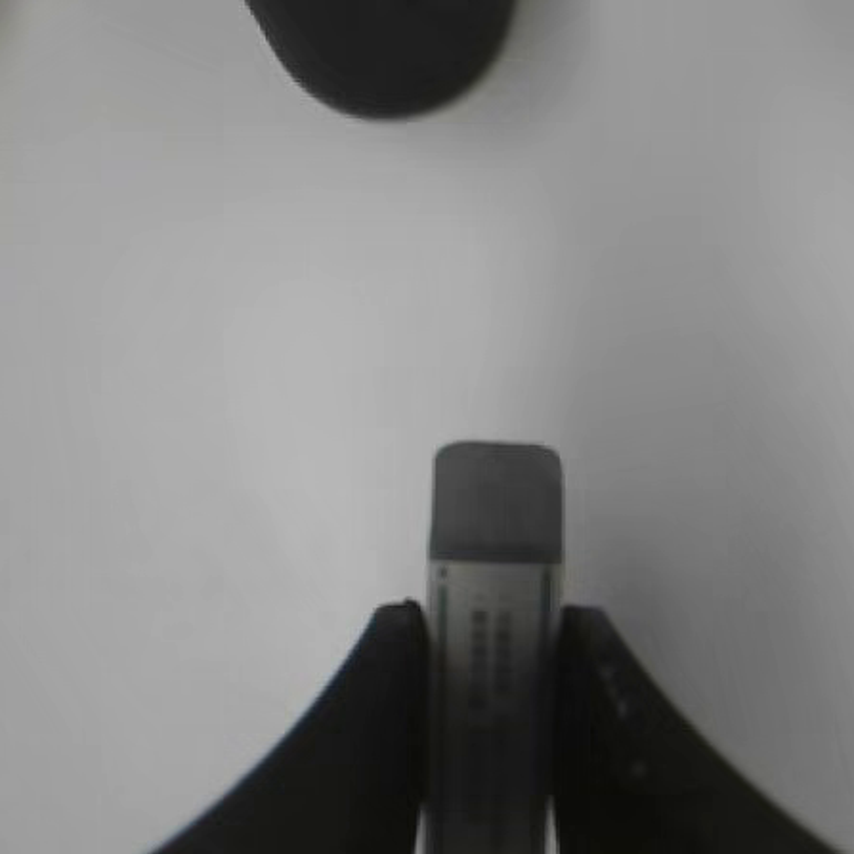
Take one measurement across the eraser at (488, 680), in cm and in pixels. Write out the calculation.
Real span ≈ 1.4 cm
Edges: (432, 678), (550, 683)
Span in the image = sqrt((550 - 432)^2 + (683 - 678)^2) = 118 px
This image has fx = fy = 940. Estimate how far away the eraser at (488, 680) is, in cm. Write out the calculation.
Distance from the camera = focal length * real span / span in the image = 940 * 1.4 / 118 = 11.2 cm
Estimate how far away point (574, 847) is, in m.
0.10
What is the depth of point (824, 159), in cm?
27.9
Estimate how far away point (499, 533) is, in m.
0.11
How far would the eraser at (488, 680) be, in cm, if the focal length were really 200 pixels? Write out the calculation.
Distance from the camera = focal length * real span / span in the image = 200 * 1.4 / 118 = 2.4 cm
